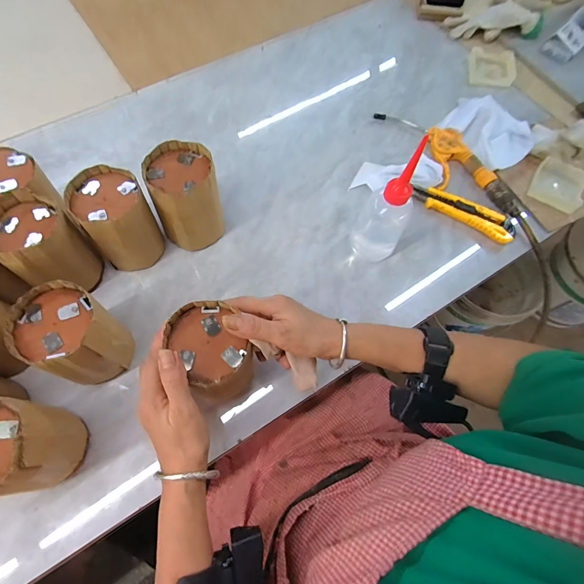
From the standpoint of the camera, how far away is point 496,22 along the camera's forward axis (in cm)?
73.3

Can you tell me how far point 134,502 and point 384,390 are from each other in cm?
35.9

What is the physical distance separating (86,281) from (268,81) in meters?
0.49

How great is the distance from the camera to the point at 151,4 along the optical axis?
0.72 meters

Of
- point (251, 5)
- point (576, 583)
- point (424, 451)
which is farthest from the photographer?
point (251, 5)

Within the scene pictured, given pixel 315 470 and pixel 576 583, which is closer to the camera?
pixel 576 583

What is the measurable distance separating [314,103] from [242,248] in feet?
1.04

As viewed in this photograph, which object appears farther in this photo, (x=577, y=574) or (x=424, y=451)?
(x=424, y=451)

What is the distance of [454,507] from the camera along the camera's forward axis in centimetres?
22.6

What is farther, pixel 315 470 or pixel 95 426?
pixel 315 470

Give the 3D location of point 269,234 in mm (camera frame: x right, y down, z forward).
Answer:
(-35, -83, 511)

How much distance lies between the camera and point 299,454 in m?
0.47

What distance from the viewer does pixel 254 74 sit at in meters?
0.66

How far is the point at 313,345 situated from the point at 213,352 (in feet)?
0.32

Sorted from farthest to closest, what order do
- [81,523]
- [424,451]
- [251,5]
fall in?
1. [251,5]
2. [81,523]
3. [424,451]

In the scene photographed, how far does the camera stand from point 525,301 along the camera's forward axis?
1180mm

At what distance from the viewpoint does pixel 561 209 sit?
1.844ft

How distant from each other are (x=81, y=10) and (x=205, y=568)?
0.97 m

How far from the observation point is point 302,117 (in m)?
0.61

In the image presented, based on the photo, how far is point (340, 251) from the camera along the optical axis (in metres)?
0.51

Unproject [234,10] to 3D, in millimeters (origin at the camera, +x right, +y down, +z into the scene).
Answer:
(-121, -577, 740)

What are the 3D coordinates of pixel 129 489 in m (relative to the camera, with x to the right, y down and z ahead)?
(-0.179, 0.218, 0.351)

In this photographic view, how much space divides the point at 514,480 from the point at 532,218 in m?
0.46
